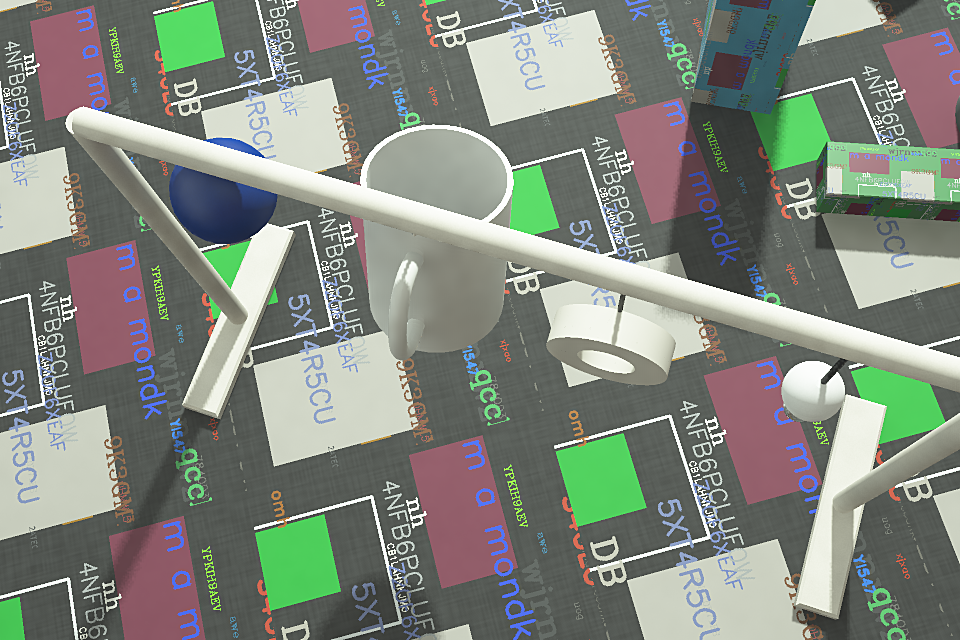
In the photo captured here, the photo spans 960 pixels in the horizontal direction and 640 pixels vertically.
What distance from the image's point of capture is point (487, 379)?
85.7 cm

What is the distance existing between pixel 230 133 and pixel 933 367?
62.5 cm

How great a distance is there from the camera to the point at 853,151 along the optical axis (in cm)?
86.2

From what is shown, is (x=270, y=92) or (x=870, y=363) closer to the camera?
(x=870, y=363)

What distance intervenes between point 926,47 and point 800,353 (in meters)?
0.29

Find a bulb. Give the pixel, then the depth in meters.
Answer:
(811,393), 0.575 meters

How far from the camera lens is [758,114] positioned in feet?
3.00

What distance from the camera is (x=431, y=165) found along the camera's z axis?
2.087ft

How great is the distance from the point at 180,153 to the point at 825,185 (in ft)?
1.69

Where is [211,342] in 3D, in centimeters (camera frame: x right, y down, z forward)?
(-20.8, 1.7, 86.6)

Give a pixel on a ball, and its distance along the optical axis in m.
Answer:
[220, 201], 0.571 m

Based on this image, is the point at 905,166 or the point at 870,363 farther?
the point at 905,166

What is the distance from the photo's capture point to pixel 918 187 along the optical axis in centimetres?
85.0

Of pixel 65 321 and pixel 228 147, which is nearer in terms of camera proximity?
pixel 228 147

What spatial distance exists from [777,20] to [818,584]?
400 millimetres

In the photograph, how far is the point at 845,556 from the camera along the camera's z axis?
0.79 meters

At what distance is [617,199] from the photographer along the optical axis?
899 mm

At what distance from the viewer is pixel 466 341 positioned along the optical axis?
648 mm

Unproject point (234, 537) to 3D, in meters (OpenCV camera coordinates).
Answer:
(-0.183, 0.162, 0.830)
